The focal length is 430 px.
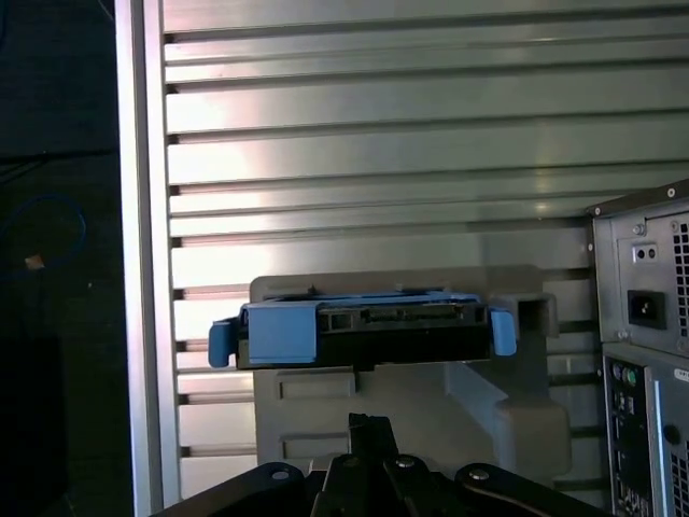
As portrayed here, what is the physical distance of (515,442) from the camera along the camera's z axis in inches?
6.89

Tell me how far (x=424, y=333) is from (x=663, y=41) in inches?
13.13

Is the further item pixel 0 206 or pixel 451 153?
pixel 0 206

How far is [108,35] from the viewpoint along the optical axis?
1.196 metres

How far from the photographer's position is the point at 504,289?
1.038 feet

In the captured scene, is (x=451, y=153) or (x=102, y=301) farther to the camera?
(x=102, y=301)

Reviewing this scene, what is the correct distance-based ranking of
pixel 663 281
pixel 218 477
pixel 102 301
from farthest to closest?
pixel 102 301, pixel 218 477, pixel 663 281

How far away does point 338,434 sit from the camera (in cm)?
30.9

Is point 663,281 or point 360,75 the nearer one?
point 663,281

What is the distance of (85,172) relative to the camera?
118.3cm

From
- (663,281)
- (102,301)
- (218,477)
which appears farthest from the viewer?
(102,301)

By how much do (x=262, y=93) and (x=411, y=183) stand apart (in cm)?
13.5

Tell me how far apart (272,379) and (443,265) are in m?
0.152

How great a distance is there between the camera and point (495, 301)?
0.992ft

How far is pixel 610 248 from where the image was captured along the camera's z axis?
31.0cm

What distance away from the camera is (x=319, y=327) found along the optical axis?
6.53 inches

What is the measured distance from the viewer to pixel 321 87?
1.075 feet

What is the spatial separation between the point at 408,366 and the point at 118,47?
0.332m

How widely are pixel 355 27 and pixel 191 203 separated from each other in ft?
0.612

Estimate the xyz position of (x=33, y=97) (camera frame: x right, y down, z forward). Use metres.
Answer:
(-0.881, -0.471, 1.193)

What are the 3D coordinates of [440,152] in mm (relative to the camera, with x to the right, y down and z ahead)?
(73, -85, 325)

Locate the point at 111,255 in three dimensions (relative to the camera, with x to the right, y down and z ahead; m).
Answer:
(-0.649, -0.022, 1.175)

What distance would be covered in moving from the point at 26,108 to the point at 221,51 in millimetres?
1211
